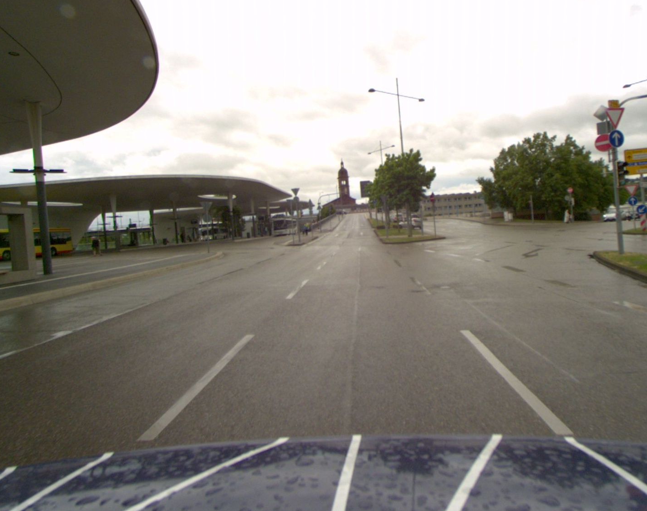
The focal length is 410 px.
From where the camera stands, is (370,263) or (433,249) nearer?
(370,263)

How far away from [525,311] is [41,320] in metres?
9.36

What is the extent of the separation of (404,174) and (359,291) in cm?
2232

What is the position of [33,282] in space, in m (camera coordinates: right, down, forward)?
(-9.95, 0.89, 15.37)

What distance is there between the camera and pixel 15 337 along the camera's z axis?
7.51 meters

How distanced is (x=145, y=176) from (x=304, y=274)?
1389 inches

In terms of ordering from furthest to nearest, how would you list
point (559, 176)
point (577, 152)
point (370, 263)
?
point (577, 152), point (559, 176), point (370, 263)

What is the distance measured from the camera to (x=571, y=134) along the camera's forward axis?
58.3 meters

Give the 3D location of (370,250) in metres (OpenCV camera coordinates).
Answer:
(2.93, -0.35, 24.67)

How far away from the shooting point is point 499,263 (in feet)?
48.2

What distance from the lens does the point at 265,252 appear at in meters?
27.7

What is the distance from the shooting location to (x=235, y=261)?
21304 mm

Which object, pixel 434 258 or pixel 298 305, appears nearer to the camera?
pixel 298 305

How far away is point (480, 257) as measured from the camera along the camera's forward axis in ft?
56.0

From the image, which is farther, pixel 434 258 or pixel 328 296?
pixel 434 258

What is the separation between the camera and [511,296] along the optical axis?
28.6 ft

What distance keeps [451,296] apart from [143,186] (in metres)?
44.5

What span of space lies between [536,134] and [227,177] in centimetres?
4144

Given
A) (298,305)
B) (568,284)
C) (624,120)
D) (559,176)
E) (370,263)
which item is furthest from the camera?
(559,176)

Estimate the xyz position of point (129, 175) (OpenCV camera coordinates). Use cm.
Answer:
(-1969, -834, 4397)

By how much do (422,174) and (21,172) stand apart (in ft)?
79.1

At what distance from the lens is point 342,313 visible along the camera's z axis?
26.0ft

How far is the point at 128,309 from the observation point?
9.58 meters
